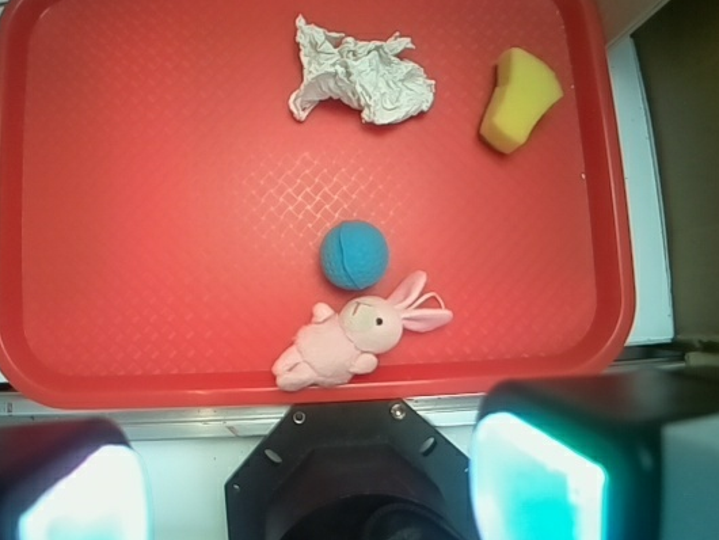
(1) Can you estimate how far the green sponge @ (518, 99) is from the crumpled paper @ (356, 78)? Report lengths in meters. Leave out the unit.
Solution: 0.10
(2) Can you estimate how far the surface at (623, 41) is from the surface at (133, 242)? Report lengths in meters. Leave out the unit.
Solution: 0.37
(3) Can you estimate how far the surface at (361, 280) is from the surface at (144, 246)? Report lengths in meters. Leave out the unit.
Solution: 0.14
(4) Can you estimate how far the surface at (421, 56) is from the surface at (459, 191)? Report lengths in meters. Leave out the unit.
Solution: 0.10
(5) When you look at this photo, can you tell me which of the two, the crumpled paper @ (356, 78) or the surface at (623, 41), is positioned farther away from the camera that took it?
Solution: surface at (623, 41)
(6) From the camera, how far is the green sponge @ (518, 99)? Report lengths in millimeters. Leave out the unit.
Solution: 283
